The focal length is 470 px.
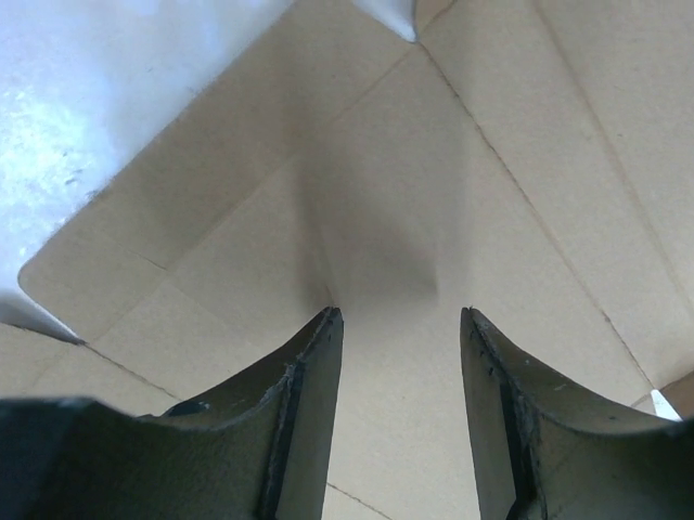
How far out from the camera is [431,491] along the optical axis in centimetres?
21.3

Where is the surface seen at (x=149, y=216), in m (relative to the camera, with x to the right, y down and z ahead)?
(-0.054, -0.012, 0.135)

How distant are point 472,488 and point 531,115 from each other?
17.1 cm

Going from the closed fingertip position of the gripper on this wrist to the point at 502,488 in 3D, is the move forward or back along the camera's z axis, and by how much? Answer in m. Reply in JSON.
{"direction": "back", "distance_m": 0.068}

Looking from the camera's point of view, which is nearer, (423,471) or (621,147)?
(621,147)

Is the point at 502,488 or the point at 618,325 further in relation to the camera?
the point at 618,325

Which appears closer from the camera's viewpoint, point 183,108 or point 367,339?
point 183,108

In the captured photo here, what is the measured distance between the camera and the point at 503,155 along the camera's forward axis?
0.14 metres

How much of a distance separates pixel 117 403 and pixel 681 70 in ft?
0.69

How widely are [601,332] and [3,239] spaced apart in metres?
0.20

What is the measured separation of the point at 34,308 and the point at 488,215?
0.14 meters

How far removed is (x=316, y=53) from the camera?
12.1 centimetres

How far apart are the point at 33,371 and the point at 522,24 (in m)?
0.17

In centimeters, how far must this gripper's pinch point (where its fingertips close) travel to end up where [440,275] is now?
2.2

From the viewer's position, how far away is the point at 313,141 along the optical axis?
131 mm

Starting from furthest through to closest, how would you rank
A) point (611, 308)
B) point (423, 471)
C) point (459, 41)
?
point (423, 471) > point (611, 308) > point (459, 41)

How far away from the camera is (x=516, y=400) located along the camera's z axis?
76mm

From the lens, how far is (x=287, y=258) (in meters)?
0.15

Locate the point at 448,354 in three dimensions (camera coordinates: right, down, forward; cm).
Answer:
(3.9, 3.6, 17.5)

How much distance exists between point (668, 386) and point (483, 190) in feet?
0.47

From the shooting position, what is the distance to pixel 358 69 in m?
0.12

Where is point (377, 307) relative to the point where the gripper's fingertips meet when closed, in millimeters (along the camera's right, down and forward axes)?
(-6, -3, 11)

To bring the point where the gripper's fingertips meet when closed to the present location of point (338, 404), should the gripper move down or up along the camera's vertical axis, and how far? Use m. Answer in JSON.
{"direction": "down", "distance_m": 0.035}

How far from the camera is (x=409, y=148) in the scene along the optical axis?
13.6 cm

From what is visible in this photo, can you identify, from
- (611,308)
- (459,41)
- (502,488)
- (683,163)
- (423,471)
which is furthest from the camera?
(423,471)

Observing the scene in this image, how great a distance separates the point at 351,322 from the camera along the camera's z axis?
6.32 inches

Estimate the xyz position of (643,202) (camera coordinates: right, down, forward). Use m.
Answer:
(0.105, -0.021, 0.154)
